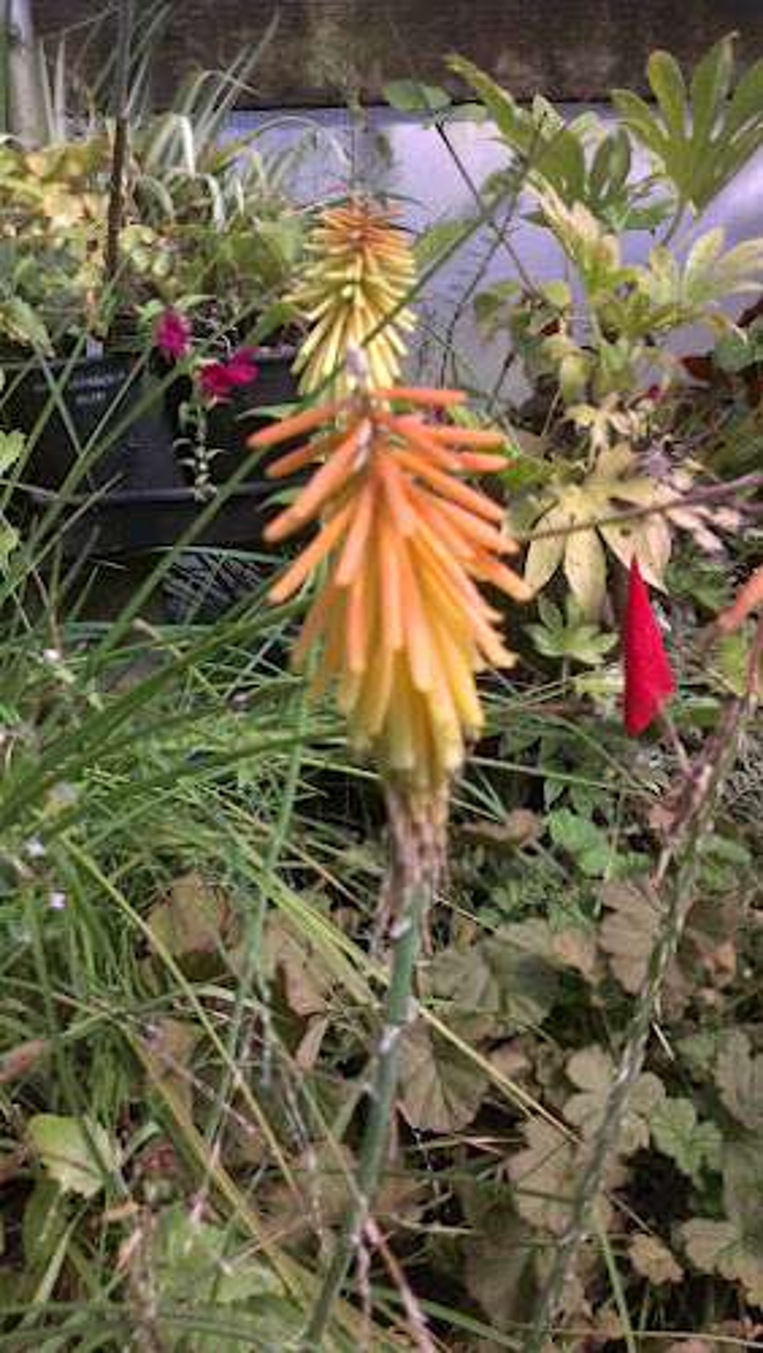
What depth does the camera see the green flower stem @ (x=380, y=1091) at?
0.717 metres.

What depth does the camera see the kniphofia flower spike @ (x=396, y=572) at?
0.655 metres.

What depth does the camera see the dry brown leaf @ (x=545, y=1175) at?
1.016 metres.

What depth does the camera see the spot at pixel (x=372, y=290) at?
0.839 metres.

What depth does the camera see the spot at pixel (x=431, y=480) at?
0.667 metres.

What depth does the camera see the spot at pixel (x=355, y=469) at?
0.662 metres.

